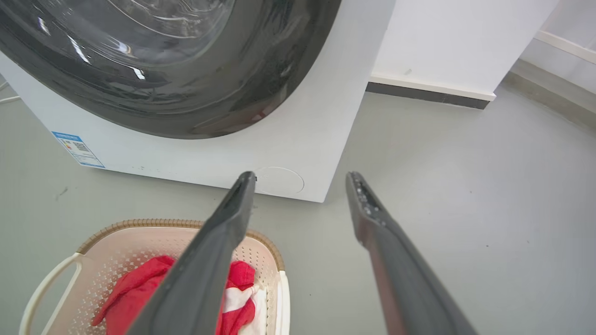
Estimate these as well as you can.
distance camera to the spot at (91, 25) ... 0.306 meters
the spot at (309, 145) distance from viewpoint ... 0.410 meters
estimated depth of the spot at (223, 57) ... 0.279 meters
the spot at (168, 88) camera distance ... 0.321 meters
